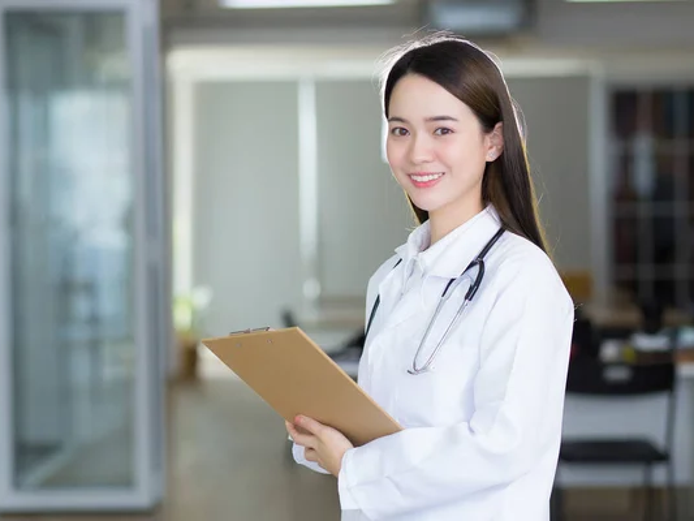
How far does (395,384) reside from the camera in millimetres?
1694

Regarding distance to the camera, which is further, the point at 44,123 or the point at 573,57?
the point at 573,57

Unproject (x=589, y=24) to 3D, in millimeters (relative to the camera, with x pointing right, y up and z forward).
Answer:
(1920, 1873, 9028)

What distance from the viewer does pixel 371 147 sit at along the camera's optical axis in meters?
11.2

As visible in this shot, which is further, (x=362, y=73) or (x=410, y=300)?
(x=362, y=73)

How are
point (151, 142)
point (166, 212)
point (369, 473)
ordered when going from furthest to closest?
point (166, 212)
point (151, 142)
point (369, 473)

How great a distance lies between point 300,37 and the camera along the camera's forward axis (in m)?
9.29

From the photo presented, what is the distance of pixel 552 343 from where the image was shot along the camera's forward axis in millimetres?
1573

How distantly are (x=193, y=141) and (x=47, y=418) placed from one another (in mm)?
5706

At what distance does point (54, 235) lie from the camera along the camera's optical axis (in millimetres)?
5678

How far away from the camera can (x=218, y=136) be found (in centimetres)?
1135

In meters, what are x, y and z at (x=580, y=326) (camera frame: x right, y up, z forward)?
(1.08, -0.30, 5.27)

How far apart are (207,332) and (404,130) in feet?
32.8

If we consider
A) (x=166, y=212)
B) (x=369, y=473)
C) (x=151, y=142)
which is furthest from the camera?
(x=166, y=212)

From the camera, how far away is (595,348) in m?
5.20

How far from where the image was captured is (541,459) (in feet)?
5.31

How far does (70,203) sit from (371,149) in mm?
5837

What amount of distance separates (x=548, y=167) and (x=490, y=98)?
960 cm

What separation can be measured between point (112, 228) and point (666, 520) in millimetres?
2982

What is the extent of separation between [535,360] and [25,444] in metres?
4.65

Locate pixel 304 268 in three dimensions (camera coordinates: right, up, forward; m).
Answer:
(-0.42, -0.08, 11.27)

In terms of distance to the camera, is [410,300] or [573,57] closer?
[410,300]

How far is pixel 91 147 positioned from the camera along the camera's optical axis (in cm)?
566
